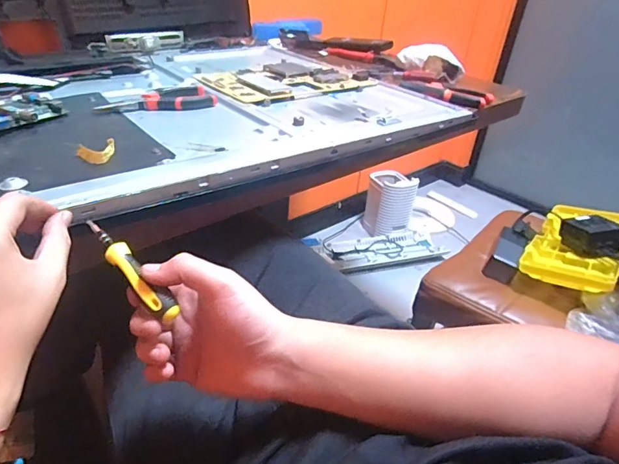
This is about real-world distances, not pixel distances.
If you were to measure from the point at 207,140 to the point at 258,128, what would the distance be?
7.3 cm

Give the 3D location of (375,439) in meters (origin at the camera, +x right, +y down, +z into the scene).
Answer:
(0.046, 0.145, 0.308)

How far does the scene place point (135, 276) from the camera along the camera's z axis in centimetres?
31.0

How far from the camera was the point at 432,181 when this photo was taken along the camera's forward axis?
2.075 m

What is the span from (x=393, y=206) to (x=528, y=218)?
661 mm

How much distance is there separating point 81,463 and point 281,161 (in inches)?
21.60

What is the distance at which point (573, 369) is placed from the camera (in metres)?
0.301

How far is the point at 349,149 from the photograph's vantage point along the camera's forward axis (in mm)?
523

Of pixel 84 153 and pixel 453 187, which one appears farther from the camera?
pixel 453 187

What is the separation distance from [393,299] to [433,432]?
3.992ft

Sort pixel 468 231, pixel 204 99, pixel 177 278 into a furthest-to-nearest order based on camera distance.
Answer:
pixel 468 231 > pixel 204 99 > pixel 177 278

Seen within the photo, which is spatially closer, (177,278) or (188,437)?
(177,278)

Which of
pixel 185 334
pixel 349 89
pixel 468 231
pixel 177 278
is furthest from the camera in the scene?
pixel 468 231

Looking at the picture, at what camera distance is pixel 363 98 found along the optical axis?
699 mm

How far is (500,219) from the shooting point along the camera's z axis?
3.307ft

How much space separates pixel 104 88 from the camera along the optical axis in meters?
0.640

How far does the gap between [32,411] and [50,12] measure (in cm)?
68.5

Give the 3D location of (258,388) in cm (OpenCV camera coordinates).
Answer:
(-3.7, 11.5, 31.9)

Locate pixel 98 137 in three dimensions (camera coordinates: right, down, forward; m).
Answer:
(-0.240, -0.108, 0.483)

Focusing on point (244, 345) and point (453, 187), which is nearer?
point (244, 345)

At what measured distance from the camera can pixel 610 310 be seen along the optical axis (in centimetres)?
71.5

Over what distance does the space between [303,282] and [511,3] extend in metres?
1.849

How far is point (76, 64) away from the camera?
663mm
